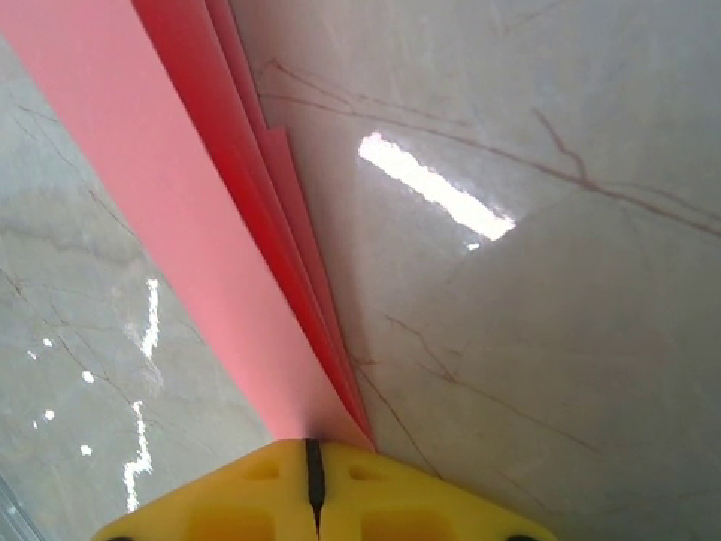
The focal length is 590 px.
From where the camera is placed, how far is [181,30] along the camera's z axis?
65 mm

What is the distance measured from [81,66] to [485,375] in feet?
0.23

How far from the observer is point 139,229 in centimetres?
9.8

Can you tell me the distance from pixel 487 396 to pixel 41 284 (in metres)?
0.12

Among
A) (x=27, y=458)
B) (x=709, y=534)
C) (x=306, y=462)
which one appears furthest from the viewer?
(x=27, y=458)

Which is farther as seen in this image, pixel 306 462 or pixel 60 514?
pixel 60 514

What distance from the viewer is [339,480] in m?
0.08

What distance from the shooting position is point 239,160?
0.07 m

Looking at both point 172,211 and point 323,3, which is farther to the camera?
point 172,211

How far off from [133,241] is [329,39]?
59mm

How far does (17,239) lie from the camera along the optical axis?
5.40 inches

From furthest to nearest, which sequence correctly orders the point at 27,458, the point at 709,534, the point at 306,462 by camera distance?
the point at 27,458, the point at 306,462, the point at 709,534

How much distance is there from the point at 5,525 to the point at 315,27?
327 millimetres

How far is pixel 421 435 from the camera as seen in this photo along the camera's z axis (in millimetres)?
79

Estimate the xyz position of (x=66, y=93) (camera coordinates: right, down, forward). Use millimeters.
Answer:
(-48, -29, 91)

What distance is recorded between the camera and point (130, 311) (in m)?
0.12

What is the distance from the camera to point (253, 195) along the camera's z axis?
70mm

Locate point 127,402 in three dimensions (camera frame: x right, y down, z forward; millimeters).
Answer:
(-55, 31, 135)

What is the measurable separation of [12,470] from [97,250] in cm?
18.0

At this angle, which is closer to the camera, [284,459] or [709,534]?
[709,534]

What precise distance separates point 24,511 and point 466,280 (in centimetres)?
27.0

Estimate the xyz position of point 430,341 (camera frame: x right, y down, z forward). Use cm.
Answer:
(0.8, 0.8, 7.1)

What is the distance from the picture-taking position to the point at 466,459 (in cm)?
7.6
